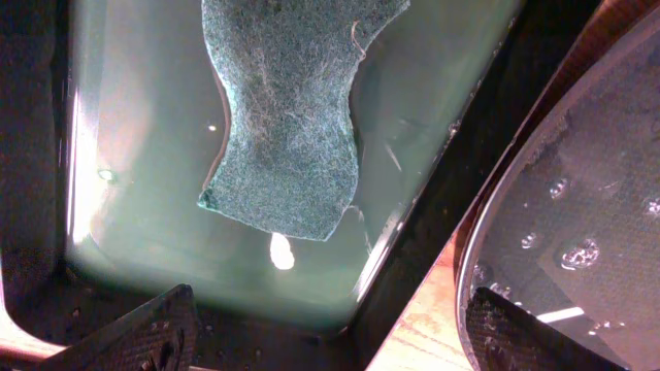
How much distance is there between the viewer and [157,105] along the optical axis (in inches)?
6.09

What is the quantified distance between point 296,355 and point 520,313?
0.557 ft

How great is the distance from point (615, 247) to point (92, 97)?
1.033 ft

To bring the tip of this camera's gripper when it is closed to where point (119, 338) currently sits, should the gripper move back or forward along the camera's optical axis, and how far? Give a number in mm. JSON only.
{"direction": "back", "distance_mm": 33}

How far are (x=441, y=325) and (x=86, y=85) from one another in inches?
10.31

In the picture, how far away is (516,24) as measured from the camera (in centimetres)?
14.8

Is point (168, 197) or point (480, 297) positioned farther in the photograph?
point (168, 197)

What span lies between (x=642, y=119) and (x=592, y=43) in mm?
57

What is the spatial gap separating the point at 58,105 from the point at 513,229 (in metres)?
0.248

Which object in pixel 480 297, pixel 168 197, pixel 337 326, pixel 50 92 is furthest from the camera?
pixel 337 326

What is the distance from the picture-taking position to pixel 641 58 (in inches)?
6.34

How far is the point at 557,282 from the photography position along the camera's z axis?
9.07 inches

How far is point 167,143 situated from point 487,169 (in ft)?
0.492

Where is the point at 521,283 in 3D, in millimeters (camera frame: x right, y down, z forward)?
(130, 67, 228)

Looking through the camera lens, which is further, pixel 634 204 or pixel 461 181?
pixel 634 204

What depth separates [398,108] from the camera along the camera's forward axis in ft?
0.534

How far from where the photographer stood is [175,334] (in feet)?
0.275

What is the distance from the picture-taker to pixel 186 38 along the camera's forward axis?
14.2cm

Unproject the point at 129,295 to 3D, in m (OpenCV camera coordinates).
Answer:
(-0.121, 0.065, 0.198)

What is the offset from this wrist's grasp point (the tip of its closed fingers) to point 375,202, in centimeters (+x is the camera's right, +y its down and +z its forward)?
(2.5, -2.4, 9.1)

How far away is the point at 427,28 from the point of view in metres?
0.147

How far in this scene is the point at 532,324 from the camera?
0.230 ft

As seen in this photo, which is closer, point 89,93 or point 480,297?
point 480,297

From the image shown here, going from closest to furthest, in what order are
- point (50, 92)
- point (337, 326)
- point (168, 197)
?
point (50, 92) < point (168, 197) < point (337, 326)

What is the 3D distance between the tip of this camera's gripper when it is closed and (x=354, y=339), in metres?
0.140

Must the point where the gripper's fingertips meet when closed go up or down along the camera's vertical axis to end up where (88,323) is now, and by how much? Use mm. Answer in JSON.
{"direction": "down", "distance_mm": 40}

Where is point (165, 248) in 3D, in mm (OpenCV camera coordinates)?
(-95, 36, 191)
